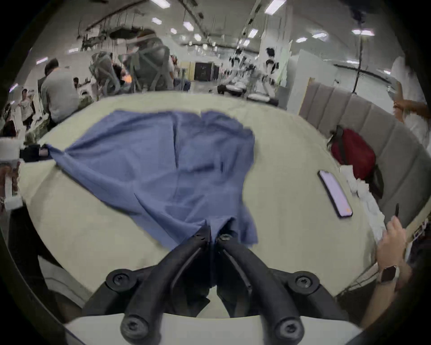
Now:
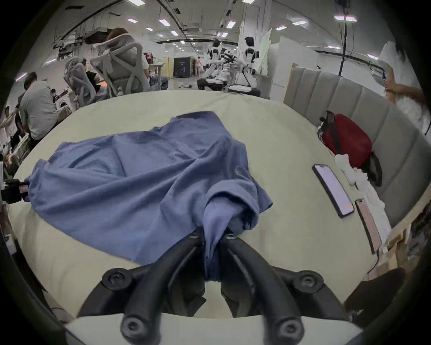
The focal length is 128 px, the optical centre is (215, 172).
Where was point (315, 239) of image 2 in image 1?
[314, 232]
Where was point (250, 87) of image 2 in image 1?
[268, 97]
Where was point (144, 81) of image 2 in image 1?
[169, 81]
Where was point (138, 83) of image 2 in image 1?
[163, 82]
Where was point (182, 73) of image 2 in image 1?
[203, 77]
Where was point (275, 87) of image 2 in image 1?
[292, 99]
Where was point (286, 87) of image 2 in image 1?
[302, 99]
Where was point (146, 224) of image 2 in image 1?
[172, 196]
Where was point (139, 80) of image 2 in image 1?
[163, 79]
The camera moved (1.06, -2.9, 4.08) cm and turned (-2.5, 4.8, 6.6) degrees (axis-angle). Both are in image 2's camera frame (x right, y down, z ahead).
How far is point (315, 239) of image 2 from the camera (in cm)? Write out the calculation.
In image 1: (314, 232)
Lens distortion: too large to triangulate
Estimated depth: about 14.9 cm
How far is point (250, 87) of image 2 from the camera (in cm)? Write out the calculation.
In image 1: (268, 97)
Lens distortion: too large to triangulate
Estimated depth: about 227.8 cm
